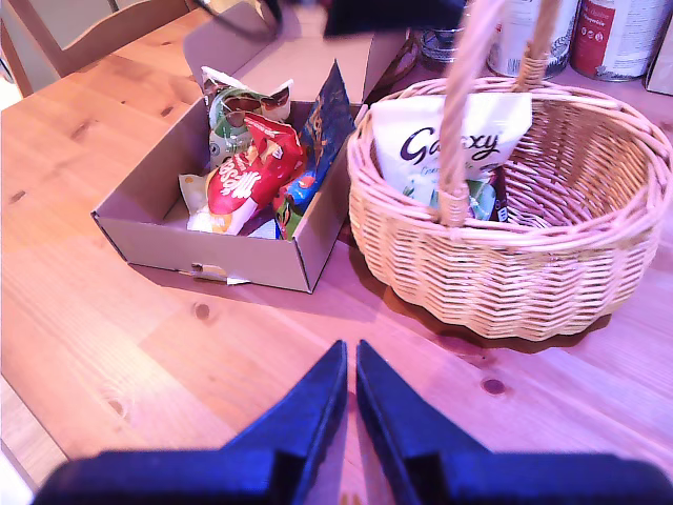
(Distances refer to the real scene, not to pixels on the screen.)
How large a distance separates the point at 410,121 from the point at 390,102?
0.083 ft

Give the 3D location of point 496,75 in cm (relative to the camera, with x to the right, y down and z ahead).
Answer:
(19.8, -23.3, 61.8)

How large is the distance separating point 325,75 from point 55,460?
47.1cm

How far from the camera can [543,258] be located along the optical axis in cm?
27.8

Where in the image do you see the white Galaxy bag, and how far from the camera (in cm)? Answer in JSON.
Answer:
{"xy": [488, 128], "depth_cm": 36.1}

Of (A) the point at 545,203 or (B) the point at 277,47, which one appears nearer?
(A) the point at 545,203

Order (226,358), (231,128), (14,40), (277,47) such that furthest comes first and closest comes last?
(14,40) > (277,47) > (231,128) > (226,358)

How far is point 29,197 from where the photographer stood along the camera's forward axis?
579mm

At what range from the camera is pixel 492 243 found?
0.909ft

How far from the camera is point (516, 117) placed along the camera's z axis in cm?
36.6

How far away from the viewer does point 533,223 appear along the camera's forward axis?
0.428 meters

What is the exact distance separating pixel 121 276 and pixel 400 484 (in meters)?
0.450

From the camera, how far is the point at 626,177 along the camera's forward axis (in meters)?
0.348

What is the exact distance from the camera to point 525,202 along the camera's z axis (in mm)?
435

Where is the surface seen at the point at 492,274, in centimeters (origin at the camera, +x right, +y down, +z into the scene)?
(9.4, 1.2, 29.9)

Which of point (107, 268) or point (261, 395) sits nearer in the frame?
point (261, 395)

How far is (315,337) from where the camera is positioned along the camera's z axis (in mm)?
387

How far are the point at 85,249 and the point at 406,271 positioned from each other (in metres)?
0.352
